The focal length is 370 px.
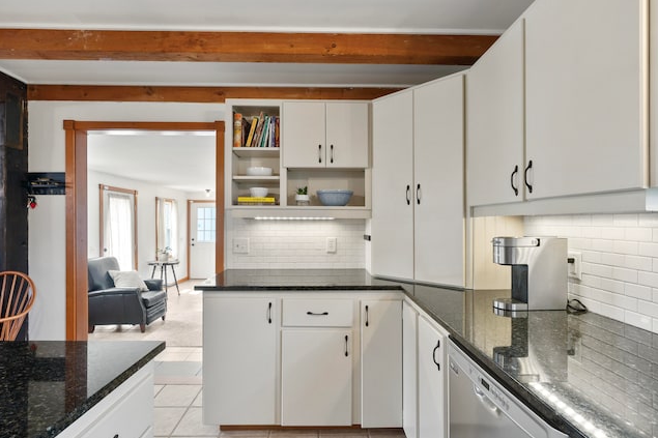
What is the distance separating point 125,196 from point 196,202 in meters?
2.82

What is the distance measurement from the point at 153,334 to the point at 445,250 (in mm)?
3947

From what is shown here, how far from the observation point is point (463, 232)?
7.06 ft

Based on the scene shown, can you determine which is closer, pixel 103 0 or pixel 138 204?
pixel 103 0

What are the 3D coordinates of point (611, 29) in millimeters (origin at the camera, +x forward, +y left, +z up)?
(1078, -825, 553)

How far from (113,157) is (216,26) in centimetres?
365

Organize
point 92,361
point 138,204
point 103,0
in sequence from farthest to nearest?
1. point 138,204
2. point 103,0
3. point 92,361

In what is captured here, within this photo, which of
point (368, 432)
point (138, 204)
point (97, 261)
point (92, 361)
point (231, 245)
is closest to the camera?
point (92, 361)

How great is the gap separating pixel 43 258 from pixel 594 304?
364 centimetres

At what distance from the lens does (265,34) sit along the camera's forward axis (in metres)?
2.17

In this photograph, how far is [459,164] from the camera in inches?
85.0

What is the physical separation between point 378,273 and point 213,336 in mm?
1110

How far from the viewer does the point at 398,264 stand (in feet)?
7.87

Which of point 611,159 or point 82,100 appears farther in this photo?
point 82,100

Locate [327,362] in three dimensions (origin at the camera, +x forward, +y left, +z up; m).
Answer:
(2.21, 0.01, -0.86)

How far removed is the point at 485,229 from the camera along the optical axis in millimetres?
2143

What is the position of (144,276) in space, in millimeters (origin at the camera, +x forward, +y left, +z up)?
(7459, 3714, -1168)

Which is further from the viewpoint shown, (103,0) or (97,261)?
(97,261)

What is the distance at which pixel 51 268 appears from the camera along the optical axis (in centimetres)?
292

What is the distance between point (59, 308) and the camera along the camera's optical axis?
9.55 feet

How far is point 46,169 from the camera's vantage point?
9.59ft

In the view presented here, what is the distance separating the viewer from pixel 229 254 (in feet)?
9.62

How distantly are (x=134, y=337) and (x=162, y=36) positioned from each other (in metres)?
3.75
